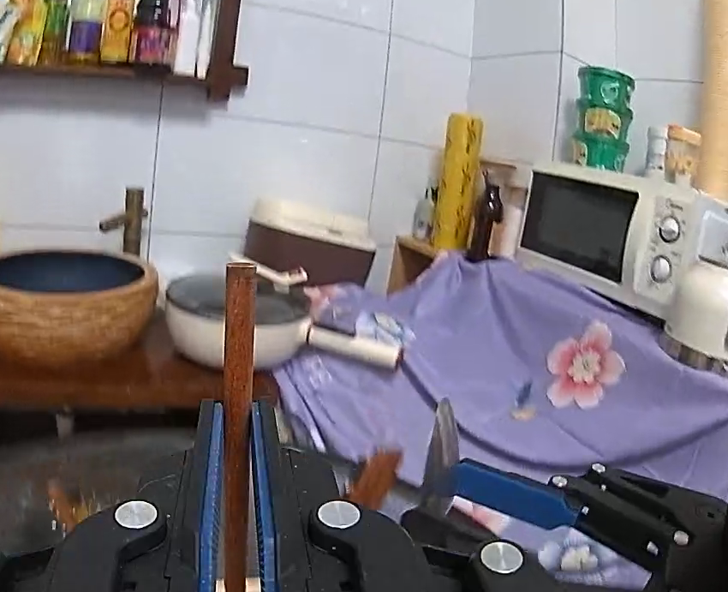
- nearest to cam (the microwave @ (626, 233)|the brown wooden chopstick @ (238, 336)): brown wooden chopstick
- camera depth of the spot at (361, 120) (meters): 1.379
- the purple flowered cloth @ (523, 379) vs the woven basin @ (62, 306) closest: woven basin
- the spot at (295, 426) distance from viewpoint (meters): 0.941
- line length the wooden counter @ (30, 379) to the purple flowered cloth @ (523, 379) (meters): 0.915
